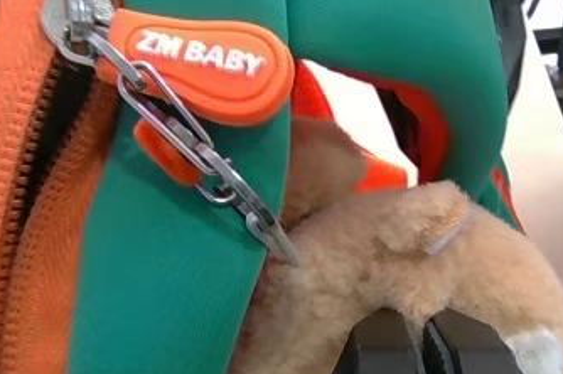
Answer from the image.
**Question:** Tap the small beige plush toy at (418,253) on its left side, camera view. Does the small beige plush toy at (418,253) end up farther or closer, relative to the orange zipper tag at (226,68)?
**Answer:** farther

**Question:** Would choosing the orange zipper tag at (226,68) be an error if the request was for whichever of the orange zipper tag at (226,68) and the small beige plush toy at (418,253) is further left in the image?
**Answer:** no

